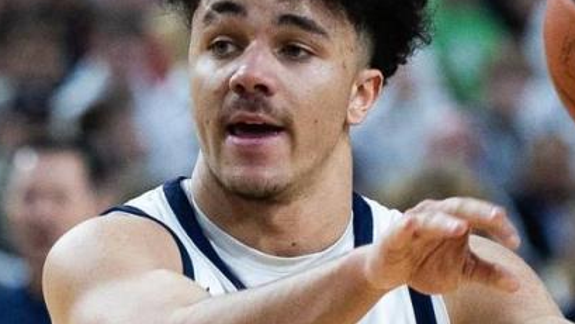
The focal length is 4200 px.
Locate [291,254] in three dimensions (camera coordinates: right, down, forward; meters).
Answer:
(0.01, 0.16, 7.43)

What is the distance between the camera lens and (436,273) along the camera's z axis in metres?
5.92

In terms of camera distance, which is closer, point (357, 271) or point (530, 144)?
point (357, 271)

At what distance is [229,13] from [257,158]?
0.25 meters

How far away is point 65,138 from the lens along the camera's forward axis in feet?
41.3

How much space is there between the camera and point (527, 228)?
19714mm

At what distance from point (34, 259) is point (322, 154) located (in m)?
4.91

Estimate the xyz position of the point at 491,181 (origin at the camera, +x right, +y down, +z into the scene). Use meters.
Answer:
(0.99, 0.09, 20.33)

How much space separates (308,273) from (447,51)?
1618 centimetres

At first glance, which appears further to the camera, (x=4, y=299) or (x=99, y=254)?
(x=4, y=299)

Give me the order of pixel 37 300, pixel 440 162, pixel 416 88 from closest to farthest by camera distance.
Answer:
pixel 37 300 < pixel 440 162 < pixel 416 88

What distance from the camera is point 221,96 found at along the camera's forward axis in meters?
7.03

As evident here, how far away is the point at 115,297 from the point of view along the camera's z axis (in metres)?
6.51

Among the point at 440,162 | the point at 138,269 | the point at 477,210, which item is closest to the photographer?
the point at 477,210

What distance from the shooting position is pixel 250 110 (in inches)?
276

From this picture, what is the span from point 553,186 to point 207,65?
12.9m

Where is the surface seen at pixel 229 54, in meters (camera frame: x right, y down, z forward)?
(-0.10, -0.18, 7.12)

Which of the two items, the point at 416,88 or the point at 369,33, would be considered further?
the point at 416,88

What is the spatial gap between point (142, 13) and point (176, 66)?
655 millimetres

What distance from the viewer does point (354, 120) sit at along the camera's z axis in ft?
24.7

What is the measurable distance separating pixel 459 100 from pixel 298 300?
16.0 meters

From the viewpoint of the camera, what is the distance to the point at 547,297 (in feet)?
24.1

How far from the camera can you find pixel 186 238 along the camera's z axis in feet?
23.7
